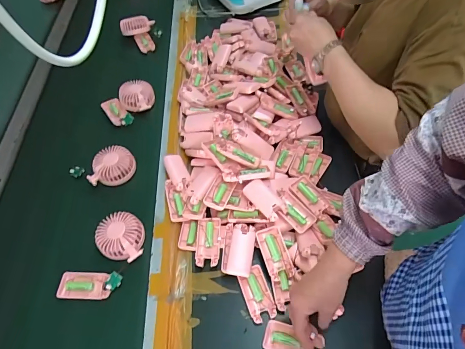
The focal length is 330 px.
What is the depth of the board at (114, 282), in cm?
58.7
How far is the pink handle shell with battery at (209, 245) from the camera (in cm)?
62.9
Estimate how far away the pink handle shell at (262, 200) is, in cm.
62.7
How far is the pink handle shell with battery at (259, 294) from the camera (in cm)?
58.3
